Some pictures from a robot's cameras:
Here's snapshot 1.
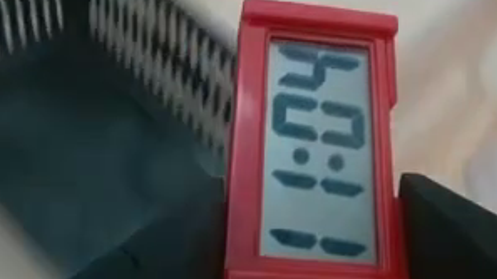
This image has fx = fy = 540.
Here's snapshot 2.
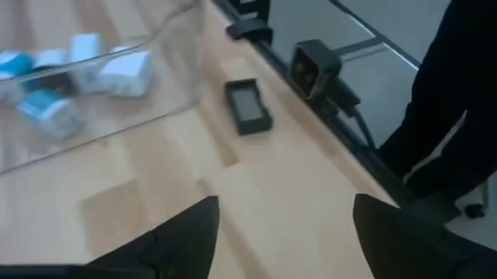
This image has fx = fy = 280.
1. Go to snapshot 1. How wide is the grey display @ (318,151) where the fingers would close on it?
2 centimetres
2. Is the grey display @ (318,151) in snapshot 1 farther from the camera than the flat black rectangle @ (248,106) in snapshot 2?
No
